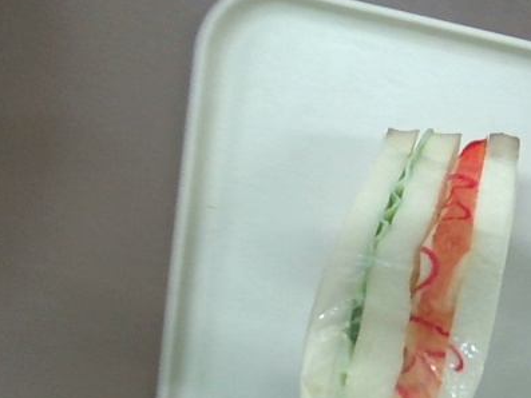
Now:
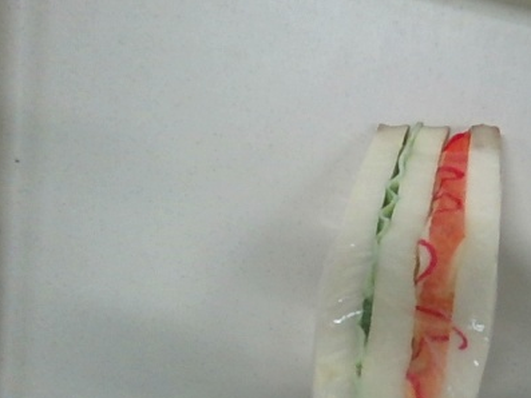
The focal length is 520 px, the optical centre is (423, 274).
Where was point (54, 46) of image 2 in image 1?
[252, 114]
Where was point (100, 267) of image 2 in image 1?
[276, 293]
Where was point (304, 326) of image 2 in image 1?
hidden
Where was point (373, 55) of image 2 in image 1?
[518, 121]
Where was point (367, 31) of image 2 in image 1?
[513, 102]
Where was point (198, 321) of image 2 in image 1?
hidden
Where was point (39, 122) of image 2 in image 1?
[234, 175]
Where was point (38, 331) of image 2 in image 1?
[219, 346]
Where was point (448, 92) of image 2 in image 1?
out of view
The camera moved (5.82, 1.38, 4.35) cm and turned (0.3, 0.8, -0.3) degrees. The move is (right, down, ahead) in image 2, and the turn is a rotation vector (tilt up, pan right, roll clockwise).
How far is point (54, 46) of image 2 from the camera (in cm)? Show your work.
Same point in image 1: (252, 114)
Lens distortion: small
With the camera's turn undone = (252, 114) rotated by (-0.3, -0.8, 0.3) degrees = (245, 115)
Disparity in x = 245 − 54 = 191 px
Pixels from centre = 245 − 423 = -178 px
Depth = (focal length × move right − pixels from centre × move ahead) / disparity = (520 × 5.82 − (-178) × 4.35) / 191 = (3026.4 − (-774.3)) / 191 = 3800.7 / 191 = 19.9 cm
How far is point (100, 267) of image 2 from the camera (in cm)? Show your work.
Same point in image 1: (276, 293)
Lens distortion: small
With the camera's turn undone = (276, 293) rotated by (-0.3, -0.8, 0.3) degrees = (268, 295)
Disparity in x = 268 − 100 = 168 px
Pixels from centre = 268 − 423 = -155 px
Depth = (focal length × move right − pixels from centre × move ahead) / disparity = (520 × 5.82 − (-155) × 4.35) / 168 = (3026.4 − (-674.25)) / 168 = 3700.65 / 168 = 22.0 cm
